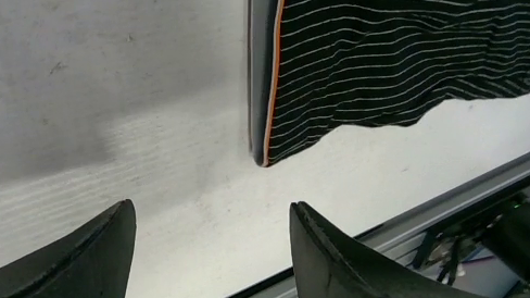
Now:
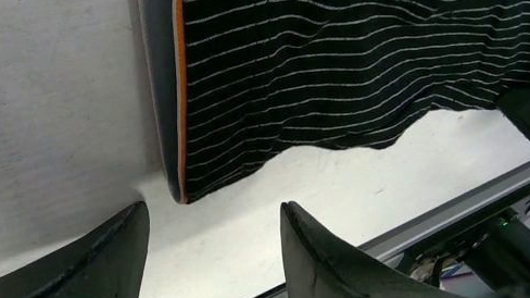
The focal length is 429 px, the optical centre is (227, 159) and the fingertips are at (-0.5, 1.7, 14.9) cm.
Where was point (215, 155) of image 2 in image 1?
[290, 128]
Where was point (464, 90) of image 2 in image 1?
[472, 83]
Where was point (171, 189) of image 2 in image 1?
[256, 154]
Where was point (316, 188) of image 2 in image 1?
[354, 164]
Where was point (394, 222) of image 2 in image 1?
[418, 200]
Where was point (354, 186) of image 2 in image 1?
[384, 164]
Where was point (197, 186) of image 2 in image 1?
[275, 152]
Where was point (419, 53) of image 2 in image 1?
[436, 54]
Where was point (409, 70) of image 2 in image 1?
[428, 66]
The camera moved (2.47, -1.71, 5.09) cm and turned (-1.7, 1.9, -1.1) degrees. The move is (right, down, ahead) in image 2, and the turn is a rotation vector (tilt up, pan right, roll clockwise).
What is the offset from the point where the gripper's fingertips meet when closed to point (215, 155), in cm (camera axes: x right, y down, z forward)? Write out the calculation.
Match in image 1: (290, 128)
Lens distortion: small
With the camera's turn undone = (290, 128) rotated by (1.7, -1.9, 1.1) degrees = (276, 116)
Disparity in x = 276 − 215 = 61 px
Pixels from centre = 276 − 227 = 49 px
Depth = (focal length × move right − pixels from centre × move ahead) ÷ disparity = (429 × 2.47 − 49 × 5.09) ÷ 61 = (1059.63 − 249.41) ÷ 61 = 810.22 ÷ 61 = 13.3 cm
Right of the camera = (x − centre x) × depth ÷ focal length = (215 − 227) × 13.3 ÷ 429 = -0.4 cm
Down from the camera = (y − centre y) × depth ÷ focal length = (155 − 159) × 13.3 ÷ 429 = -0.1 cm
From the fingertips = (right, down, depth) − fingertips = (-0.4, -0.1, 13.3) − (-0.5, 1.7, 14.9) = (0.1, -1.8, -1.6) cm
Would the fingertips close on that exact spot? no
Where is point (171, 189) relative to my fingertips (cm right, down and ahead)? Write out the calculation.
Match in image 1: (256, 154)
Lens distortion: small
With the camera's turn undone = (256, 154) rotated by (1.7, -1.9, 1.1) degrees = (242, 142)
Disparity in x = 242 − 171 = 71 px
Pixels from centre = 242 − 227 = 15 px
Depth = (focal length × move right − pixels from centre × move ahead) ÷ disparity = (429 × 2.47 − 15 × 5.09) ÷ 71 = (1059.63 − 76.35) ÷ 71 = 983.28 ÷ 71 = 13.8 cm
Right of the camera = (x − centre x) × depth ÷ focal length = (171 − 227) × 13.8 ÷ 429 = -1.8 cm
Down from the camera = (y − centre y) × depth ÷ focal length = (189 − 159) × 13.8 ÷ 429 = 1.0 cm
From the fingertips = (right, down, depth) − fingertips = (-1.8, 1.0, 13.8) − (-0.5, 1.7, 14.9) = (-1.3, -0.7, -1.1) cm
Would the fingertips close on that exact spot? maybe
